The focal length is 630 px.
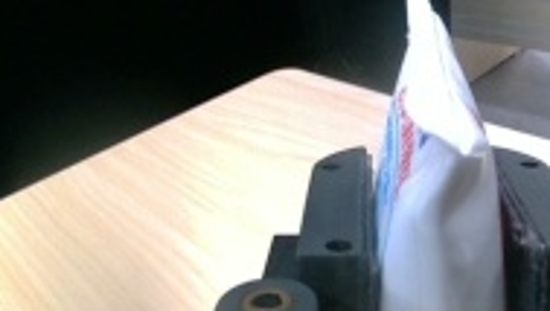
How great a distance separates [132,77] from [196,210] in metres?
0.841

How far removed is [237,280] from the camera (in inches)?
14.63

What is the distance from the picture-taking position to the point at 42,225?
483mm

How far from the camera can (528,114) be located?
166.5cm

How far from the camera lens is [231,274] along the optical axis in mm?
377

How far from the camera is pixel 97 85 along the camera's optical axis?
120.3 centimetres

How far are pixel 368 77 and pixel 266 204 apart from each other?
99.3 cm

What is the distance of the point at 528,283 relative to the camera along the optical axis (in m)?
0.073

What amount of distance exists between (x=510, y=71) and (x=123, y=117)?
123.6 centimetres

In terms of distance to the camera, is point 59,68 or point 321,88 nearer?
point 321,88

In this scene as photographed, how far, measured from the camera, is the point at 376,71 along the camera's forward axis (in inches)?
54.55

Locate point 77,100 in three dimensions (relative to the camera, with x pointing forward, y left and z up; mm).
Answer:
(1187, 344, 98)

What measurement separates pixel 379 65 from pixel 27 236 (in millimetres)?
1026

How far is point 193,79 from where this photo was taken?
4.342 feet

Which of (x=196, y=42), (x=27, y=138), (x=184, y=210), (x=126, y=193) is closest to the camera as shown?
(x=184, y=210)

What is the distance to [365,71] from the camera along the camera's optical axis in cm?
138.3

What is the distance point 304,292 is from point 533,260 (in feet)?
0.090

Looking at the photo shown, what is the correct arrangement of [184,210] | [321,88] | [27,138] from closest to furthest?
[184,210], [321,88], [27,138]

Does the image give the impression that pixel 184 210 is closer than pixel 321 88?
Yes

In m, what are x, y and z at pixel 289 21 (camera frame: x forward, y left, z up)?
(1.407, -0.036, 0.295)

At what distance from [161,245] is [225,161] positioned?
0.102m

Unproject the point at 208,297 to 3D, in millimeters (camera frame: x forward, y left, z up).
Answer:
(365, 36, -80)

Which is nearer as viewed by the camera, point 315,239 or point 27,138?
point 315,239
